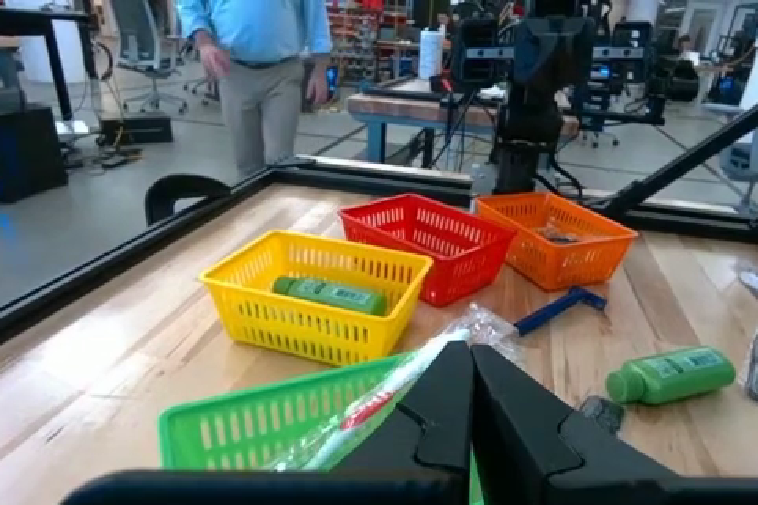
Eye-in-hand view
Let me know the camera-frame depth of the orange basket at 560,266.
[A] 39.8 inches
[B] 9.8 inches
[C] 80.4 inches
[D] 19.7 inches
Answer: D
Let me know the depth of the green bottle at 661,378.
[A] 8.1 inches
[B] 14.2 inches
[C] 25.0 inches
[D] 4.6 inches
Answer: B
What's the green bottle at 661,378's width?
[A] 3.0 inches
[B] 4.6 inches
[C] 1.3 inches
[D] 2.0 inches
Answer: C
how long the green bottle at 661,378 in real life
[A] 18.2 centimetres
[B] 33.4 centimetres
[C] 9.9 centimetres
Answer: C
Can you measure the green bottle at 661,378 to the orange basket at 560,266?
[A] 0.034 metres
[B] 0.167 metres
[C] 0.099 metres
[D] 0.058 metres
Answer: B
